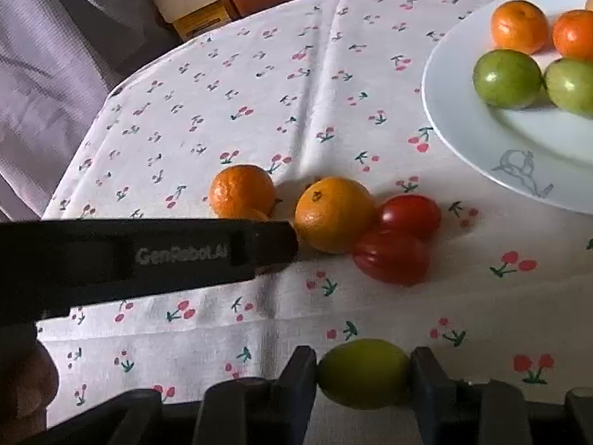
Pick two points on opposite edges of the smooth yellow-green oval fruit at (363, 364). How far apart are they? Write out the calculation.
Real span: about 2.0 cm
Endpoints: (363, 339), (363, 410)
Span in pixels = 410 - 339 = 71 px
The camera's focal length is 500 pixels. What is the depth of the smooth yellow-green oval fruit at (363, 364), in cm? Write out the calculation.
Distance from the camera = focal length * real span / span in pixels = 500 * 2.0 / 71 = 14.1 cm
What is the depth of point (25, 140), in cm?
55.6
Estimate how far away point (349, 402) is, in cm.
13.2
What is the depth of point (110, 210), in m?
0.306
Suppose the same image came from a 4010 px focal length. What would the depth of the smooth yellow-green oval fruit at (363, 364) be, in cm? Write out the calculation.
Distance from the camera = focal length * real span / span in pixels = 4010 * 2.0 / 71 = 113.0 cm
